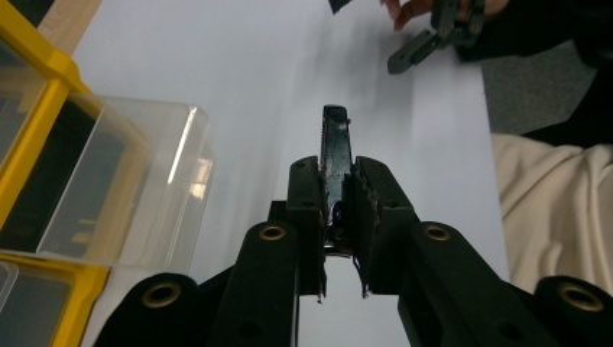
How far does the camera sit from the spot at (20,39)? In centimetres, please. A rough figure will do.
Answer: 19
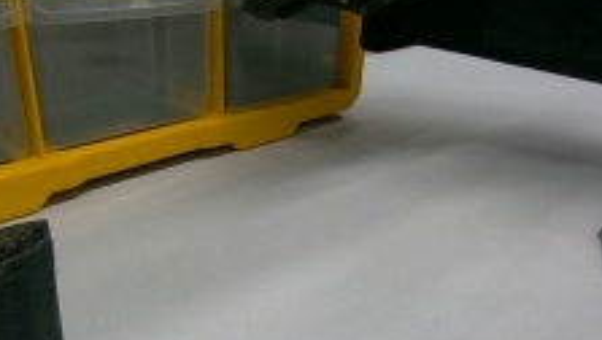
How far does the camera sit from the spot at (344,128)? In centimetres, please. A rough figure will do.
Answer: 46
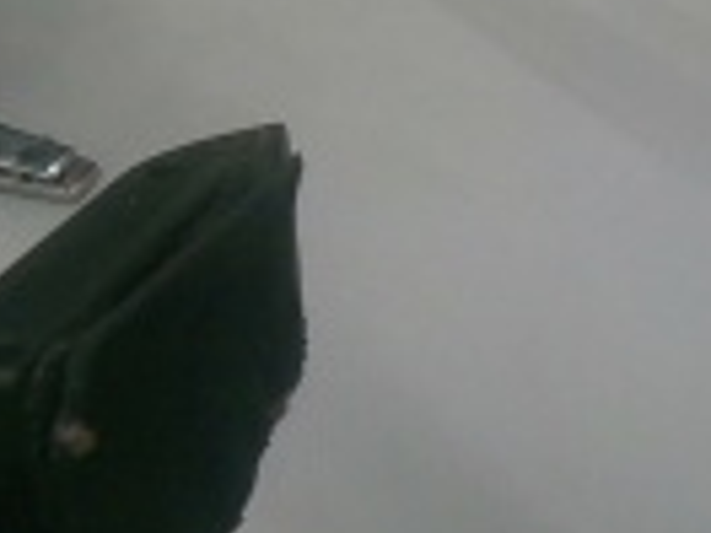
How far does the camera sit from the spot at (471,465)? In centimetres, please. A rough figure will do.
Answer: 17
